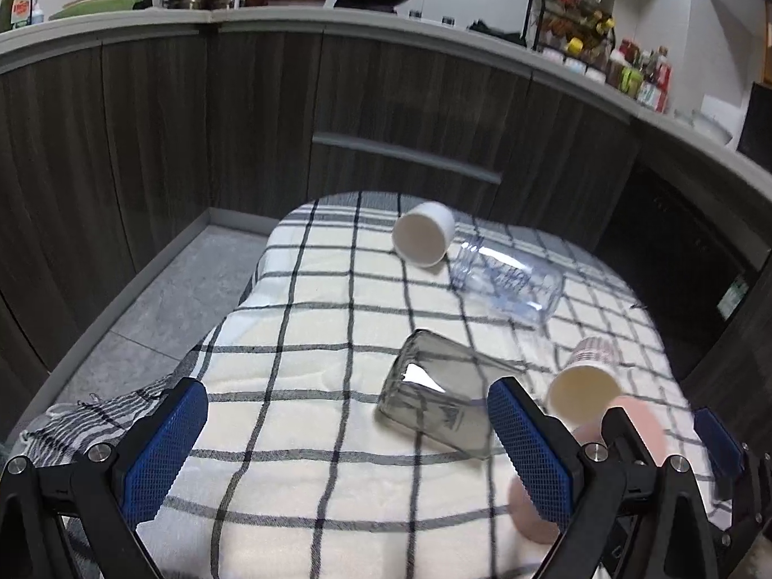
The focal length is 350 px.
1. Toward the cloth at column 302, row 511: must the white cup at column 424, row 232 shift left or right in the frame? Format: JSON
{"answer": "left"}
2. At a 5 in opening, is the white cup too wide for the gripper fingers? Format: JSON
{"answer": false}
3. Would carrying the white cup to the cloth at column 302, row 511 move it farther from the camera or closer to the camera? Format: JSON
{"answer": "closer"}
